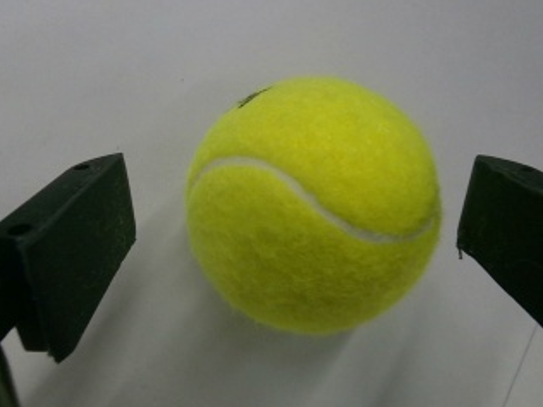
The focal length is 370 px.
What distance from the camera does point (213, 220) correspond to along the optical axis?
8.0cm

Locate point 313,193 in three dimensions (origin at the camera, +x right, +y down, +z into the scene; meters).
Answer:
(0.008, -0.002, 0.072)

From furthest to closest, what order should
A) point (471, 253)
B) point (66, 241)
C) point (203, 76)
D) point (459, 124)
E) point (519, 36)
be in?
point (519, 36) > point (459, 124) > point (203, 76) > point (471, 253) > point (66, 241)

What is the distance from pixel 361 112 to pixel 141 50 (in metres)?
0.099

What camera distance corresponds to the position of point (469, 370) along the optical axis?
13.2 centimetres

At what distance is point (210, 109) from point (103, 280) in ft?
0.258

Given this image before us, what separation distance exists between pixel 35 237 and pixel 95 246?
0.017 m

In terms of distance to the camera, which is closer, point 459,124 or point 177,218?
point 177,218

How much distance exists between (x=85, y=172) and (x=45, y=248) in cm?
2.3

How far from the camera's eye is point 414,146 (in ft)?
0.271

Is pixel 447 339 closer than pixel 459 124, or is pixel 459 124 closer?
pixel 447 339

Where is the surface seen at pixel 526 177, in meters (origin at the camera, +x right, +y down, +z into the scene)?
(0.055, -0.006, 0.079)

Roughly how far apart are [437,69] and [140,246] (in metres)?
0.158

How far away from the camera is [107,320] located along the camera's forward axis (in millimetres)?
107

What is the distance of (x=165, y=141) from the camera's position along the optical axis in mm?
130

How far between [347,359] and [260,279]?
6.3cm

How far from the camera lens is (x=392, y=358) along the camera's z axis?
126 millimetres

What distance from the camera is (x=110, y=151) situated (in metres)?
0.123

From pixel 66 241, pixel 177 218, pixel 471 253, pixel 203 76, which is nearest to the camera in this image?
pixel 66 241

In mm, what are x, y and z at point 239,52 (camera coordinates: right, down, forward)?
(-13, -61, 151)

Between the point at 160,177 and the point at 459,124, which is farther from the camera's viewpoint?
the point at 459,124

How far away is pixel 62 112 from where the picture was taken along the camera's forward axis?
12.4 centimetres

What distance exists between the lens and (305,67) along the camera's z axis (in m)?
0.158
